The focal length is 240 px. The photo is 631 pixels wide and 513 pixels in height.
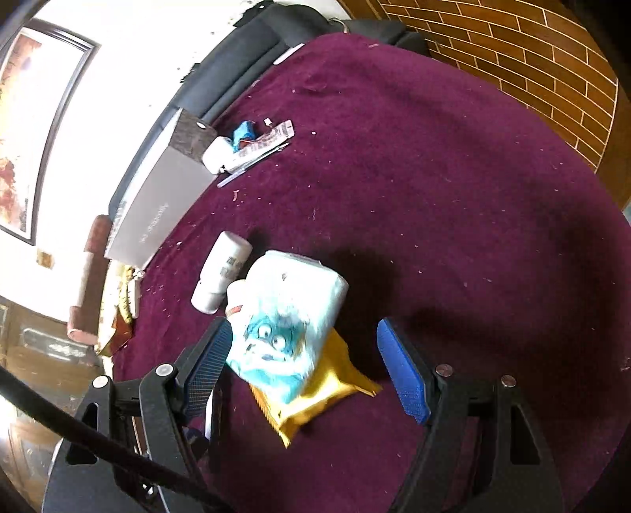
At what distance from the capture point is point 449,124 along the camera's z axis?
0.138 meters

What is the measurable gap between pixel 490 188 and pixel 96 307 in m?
1.697

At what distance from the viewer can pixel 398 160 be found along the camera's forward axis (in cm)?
16.1

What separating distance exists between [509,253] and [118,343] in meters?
0.648

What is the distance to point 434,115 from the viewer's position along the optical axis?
0.148 metres

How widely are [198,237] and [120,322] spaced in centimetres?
29.4

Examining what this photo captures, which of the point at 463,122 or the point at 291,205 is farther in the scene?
the point at 291,205

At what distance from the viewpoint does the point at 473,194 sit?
0.393ft

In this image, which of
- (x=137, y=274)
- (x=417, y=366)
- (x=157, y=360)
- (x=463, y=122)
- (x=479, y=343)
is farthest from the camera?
(x=137, y=274)

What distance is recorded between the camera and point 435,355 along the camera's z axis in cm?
11.1

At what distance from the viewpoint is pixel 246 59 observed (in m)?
0.884

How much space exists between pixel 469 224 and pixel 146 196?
39.6 centimetres

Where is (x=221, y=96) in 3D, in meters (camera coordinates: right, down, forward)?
(-0.418, -0.843, 1.000)

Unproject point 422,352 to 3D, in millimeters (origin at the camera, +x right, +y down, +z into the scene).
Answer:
(46, 36, 81)

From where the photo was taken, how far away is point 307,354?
0.114 metres

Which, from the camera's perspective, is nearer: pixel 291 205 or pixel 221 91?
pixel 291 205

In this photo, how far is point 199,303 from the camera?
0.218 m

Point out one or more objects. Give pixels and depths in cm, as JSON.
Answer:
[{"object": "grey box", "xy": [161, 213], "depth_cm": 34.6}, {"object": "large white bottle", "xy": [221, 272], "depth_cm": 20.7}, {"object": "yellow packet", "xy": [315, 399], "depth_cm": 11.7}, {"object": "tissue pack", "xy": [287, 315], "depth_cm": 12.4}]
